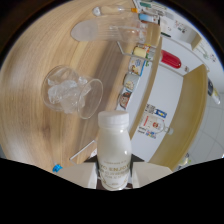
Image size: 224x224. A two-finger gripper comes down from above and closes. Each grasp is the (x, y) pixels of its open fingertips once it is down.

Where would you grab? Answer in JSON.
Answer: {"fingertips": [[66, 119], [84, 68]]}

